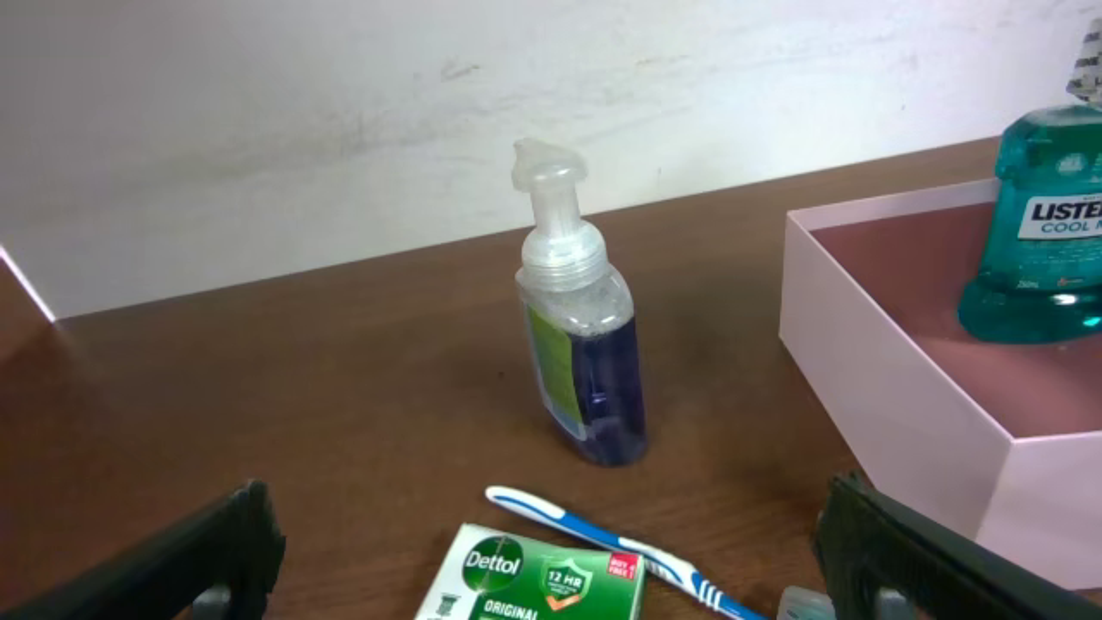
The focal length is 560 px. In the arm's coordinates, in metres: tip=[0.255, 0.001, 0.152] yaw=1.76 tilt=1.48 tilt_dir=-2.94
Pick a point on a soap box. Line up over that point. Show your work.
Soap box: pixel (510, 577)
Going straight down, the gripper lands: below the picture
Offset right in the picture: about -0.040 m
Offset up in the picture: about 0.078 m
Picture right, in the arm's axes = (cos(yaw), sin(yaw)) = (cos(1.76), sin(1.76)) = (-0.188, 0.982)
Picture up, in the arm's axes = (-sin(yaw), cos(yaw)) = (-0.982, -0.188)
Move = offset right * picture right + offset up * picture up = -0.040 * (-0.188, 0.982) + 0.078 * (-0.982, -0.188) = (-0.069, -0.054) m
Goal = tip + move = (0.255, 0.001) + (-0.069, -0.054) = (0.186, -0.053) m
Length of the move = sqrt((-0.069)^2 + (-0.054)^2) = 0.088 m
Lined up before moving (within 0.02 m)? 0.088 >= 0.02, so no
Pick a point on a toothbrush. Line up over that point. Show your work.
Toothbrush: pixel (513, 500)
Going straight down, the gripper lands: below the picture
Offset right in the picture: about -0.046 m
Offset up in the picture: about 0.137 m
Picture right, in the arm's axes = (cos(yaw), sin(yaw)) = (cos(1.76), sin(1.76)) = (-0.188, 0.982)
Picture up, in the arm's axes = (-sin(yaw), cos(yaw)) = (-0.982, -0.188)
Move = offset right * picture right + offset up * picture up = -0.046 * (-0.188, 0.982) + 0.137 * (-0.982, -0.188) = (-0.126, -0.071) m
Goal = tip + move = (0.255, 0.001) + (-0.126, -0.071) = (0.129, -0.070) m
Length of the move = sqrt((-0.126)^2 + (-0.071)^2) = 0.145 m
Lined up before moving (within 0.02 m)? 0.145 >= 0.02, so no
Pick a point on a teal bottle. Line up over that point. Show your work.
Teal bottle: pixel (1030, 302)
Going straight down, the gripper lands: below the picture
Offset right in the picture: about 0.261 m
Offset up in the picture: about 0.215 m
Picture right, in the arm's axes = (cos(yaw), sin(yaw)) = (cos(1.76), sin(1.76)) = (-0.188, 0.982)
Picture up, in the arm's axes = (-sin(yaw), cos(yaw)) = (-0.982, -0.188)
Move = offset right * picture right + offset up * picture up = 0.261 * (-0.188, 0.982) + 0.215 * (-0.982, -0.188) = (-0.260, 0.216) m
Goal = tip + move = (0.255, 0.001) + (-0.260, 0.216) = (-0.005, 0.217) m
Length of the move = sqrt((-0.260)^2 + 0.216^2) = 0.338 m
Lined up before moving (within 0.02 m)? 0.338 >= 0.02, so no
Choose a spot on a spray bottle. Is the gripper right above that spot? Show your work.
Spray bottle: pixel (579, 309)
Going straight down, the gripper lands: below the picture
Offset right in the picture: about 0.003 m
Offset up in the picture: about 0.161 m
Picture right, in the arm's axes = (cos(yaw), sin(yaw)) = (cos(1.76), sin(1.76)) = (-0.188, 0.982)
Picture up, in the arm's axes = (-sin(yaw), cos(yaw)) = (-0.982, -0.188)
Move = offset right * picture right + offset up * picture up = 0.003 * (-0.188, 0.982) + 0.161 * (-0.982, -0.188) = (-0.159, -0.027) m
Goal = tip + move = (0.255, 0.001) + (-0.159, -0.027) = (0.096, -0.026) m
Length of the move = sqrt((-0.159)^2 + (-0.027)^2) = 0.161 m
Lined up (within 0.02 m)? 0.161 >= 0.02, so no
